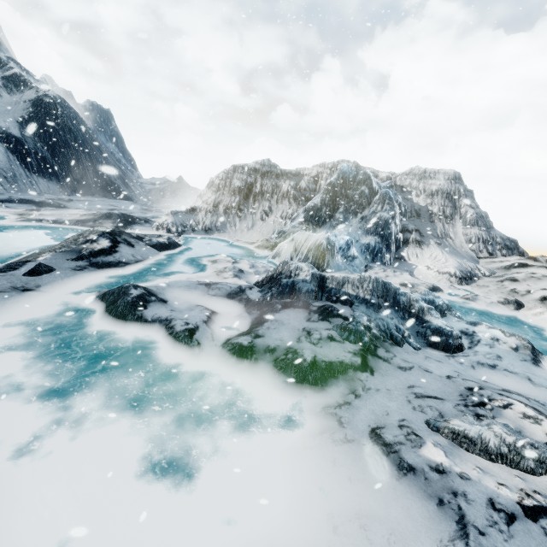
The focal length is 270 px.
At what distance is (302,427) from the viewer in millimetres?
3650

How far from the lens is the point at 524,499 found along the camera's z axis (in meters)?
2.66

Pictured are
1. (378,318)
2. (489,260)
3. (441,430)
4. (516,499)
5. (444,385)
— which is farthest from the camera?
(489,260)

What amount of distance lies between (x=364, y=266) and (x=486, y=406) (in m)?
8.78

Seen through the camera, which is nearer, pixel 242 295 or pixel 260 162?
pixel 242 295

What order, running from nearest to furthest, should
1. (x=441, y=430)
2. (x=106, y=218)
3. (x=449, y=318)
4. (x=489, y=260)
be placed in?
(x=441, y=430), (x=449, y=318), (x=489, y=260), (x=106, y=218)

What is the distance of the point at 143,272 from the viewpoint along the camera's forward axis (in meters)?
9.14

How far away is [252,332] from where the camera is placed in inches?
208

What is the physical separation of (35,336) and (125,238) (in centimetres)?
625

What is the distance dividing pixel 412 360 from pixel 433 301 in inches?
112

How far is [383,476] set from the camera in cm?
299

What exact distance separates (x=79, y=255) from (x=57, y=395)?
6.09 meters

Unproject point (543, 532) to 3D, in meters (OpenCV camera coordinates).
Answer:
(2.41, 2.32, 2.45)

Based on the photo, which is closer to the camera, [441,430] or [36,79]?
[441,430]

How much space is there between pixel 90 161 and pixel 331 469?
37764 millimetres

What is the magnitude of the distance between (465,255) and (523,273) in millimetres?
3714

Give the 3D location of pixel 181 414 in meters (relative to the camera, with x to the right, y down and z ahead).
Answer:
(-1.29, 1.97, 3.83)

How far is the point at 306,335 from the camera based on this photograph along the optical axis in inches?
202

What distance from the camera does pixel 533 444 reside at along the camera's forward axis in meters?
3.17

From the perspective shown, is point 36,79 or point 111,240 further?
point 36,79

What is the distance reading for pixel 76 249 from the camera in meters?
8.92

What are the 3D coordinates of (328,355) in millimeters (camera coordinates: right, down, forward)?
(939, 1404, 4656)

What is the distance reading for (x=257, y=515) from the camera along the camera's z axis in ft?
8.81
